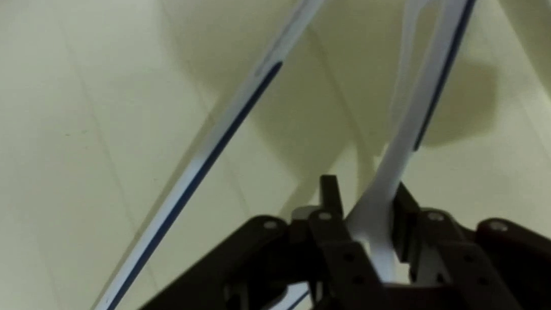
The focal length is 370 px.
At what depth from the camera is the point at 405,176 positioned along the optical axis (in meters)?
0.204

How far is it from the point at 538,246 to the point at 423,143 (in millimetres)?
101

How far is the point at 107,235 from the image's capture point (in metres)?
0.269

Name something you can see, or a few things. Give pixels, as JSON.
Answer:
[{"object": "hanger", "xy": [397, 153]}]

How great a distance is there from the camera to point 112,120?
0.267 meters

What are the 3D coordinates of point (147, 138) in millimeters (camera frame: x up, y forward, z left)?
(12, 258, 87)

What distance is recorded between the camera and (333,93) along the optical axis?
0.715 feet

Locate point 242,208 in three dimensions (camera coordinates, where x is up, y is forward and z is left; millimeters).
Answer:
(-34, 236, 21)

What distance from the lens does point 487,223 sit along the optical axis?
120mm

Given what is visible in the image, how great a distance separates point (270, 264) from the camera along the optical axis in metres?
0.116

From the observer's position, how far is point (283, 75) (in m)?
0.228

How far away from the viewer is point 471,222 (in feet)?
0.635

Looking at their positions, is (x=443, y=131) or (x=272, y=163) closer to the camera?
(x=443, y=131)

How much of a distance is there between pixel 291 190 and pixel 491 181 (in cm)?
11.0

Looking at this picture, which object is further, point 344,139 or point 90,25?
point 90,25

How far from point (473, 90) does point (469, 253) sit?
12.6cm

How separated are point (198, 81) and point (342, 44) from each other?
9.5 cm
